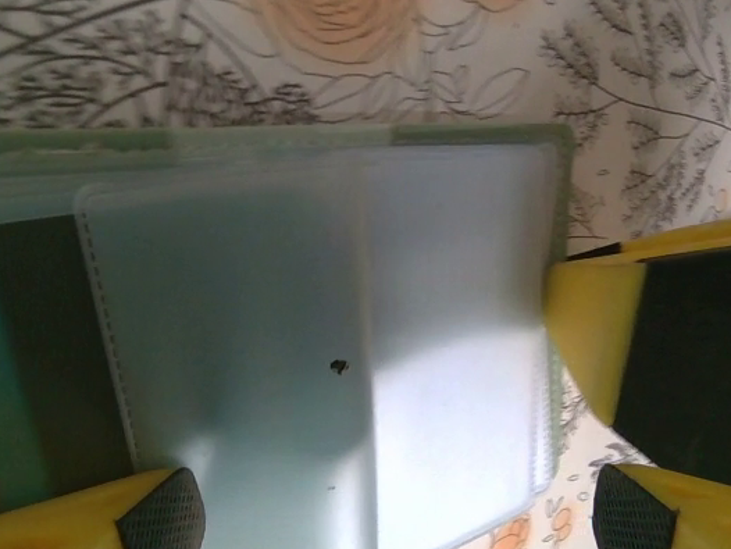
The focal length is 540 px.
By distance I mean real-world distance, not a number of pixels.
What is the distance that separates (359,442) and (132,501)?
4.8cm

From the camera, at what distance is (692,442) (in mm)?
98

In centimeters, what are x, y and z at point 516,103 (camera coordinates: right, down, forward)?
(3.7, -4.1, 13.1)

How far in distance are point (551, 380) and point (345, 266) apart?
82 millimetres

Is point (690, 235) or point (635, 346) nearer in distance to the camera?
point (635, 346)

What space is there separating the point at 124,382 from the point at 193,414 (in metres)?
0.013

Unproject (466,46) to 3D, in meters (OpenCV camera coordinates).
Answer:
(0.022, -0.050, 0.119)

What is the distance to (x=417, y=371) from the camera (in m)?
0.121

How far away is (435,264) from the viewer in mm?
119

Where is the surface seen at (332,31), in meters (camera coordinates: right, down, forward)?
(-0.006, -0.045, 0.102)

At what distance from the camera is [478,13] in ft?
0.393

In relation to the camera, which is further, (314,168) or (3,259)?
(314,168)

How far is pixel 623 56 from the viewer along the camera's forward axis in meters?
0.150

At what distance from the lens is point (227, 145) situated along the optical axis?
3.72 inches

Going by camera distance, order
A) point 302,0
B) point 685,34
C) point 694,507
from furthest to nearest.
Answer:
point 685,34, point 302,0, point 694,507

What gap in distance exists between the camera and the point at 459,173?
11.9cm

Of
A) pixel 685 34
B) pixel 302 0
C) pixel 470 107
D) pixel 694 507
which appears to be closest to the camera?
pixel 694 507

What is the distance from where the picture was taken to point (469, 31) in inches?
4.68

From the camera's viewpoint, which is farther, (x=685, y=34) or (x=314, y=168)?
(x=685, y=34)

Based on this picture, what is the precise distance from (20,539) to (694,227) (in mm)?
156

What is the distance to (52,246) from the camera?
80 mm

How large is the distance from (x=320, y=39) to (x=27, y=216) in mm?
57

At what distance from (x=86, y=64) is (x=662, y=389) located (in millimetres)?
113
